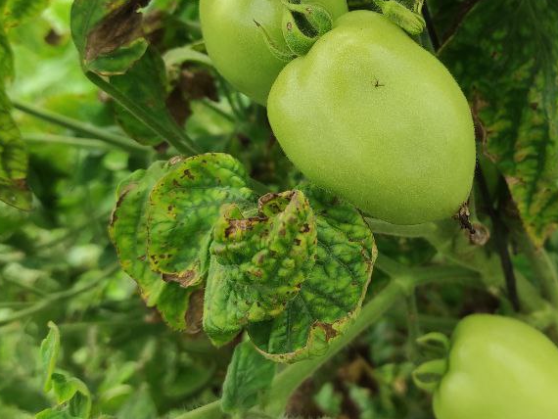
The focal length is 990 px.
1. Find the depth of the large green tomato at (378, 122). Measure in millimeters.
255 millimeters
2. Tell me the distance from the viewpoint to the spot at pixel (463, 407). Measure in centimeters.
37.5 centimeters
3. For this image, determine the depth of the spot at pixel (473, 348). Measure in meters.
0.376 meters
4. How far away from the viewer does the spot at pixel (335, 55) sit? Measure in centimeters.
25.6 centimeters
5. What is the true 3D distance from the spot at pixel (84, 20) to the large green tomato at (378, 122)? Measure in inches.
4.8 inches
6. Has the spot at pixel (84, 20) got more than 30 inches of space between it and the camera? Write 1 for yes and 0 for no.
0
